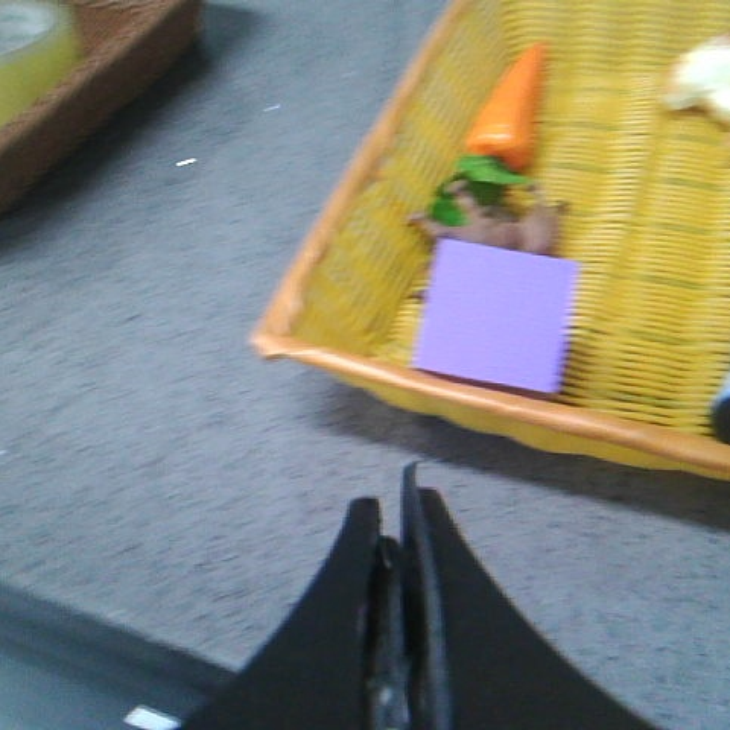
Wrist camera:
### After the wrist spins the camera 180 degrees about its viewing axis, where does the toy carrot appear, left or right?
left

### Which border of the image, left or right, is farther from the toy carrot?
left

